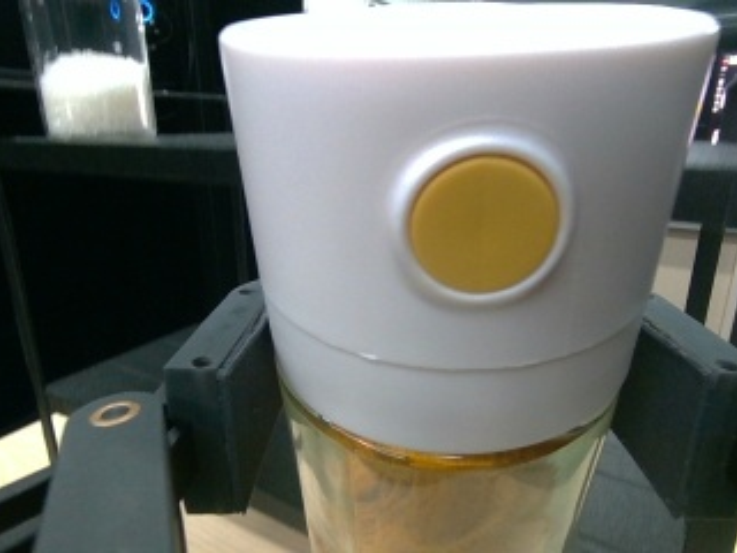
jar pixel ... x=457, y=266
